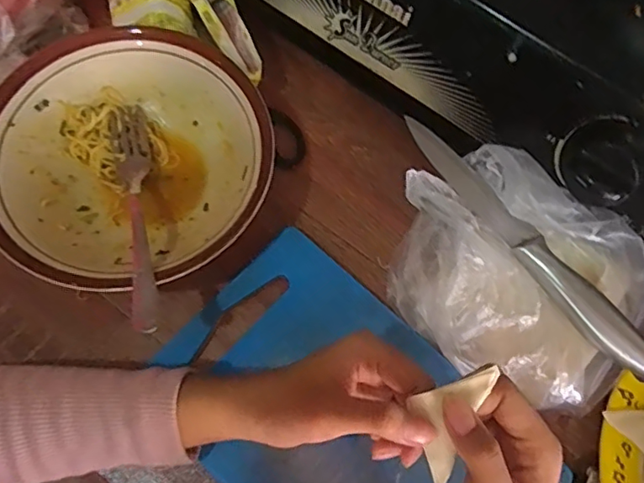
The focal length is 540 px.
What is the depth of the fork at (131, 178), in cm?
33.7
